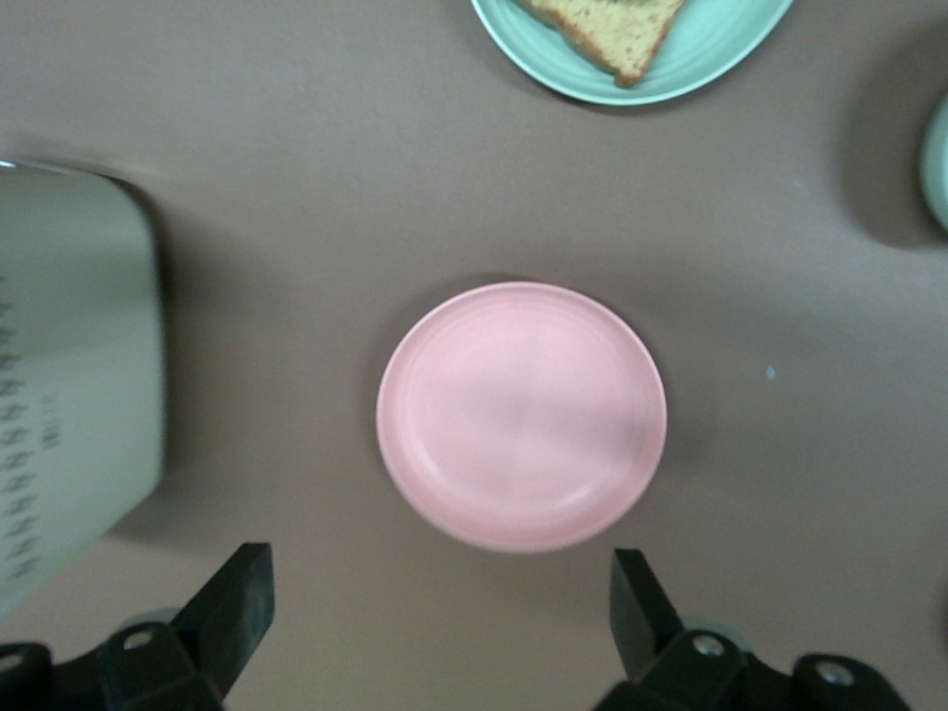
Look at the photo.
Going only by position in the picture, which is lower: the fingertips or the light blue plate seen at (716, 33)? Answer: In the picture, the fingertips appear lower than the light blue plate seen at (716, 33).
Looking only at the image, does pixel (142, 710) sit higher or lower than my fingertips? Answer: Pixel (142, 710) is lower in the image.
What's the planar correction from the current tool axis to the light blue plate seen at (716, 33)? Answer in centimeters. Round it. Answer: Move 15 centimeters right and 24 centimeters up.
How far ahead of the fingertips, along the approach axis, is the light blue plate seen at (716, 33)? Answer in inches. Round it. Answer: Around 7 inches forward.
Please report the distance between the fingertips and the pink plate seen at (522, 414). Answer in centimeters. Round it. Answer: Estimated at 26 centimeters.
